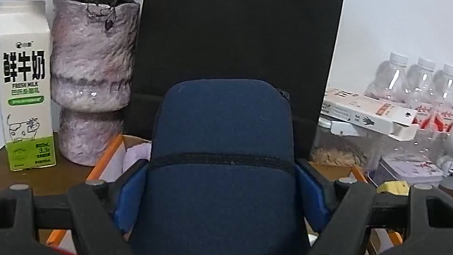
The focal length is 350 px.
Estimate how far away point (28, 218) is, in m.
0.074
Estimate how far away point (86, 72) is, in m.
0.428
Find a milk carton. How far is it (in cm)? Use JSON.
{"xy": [24, 50], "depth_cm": 39.3}
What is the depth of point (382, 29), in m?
0.543
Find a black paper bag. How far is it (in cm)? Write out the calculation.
Position in the image: (220, 15)
Edge pixels: (138, 36), (329, 67)
Size in the image = sqrt((329 - 138)^2 + (67 - 36)^2) = 193 px
Actual size: about 25.0 cm
Distance from the camera = focal length * actual size / size in the image = 350 * 25.0 / 193 = 45.3 cm
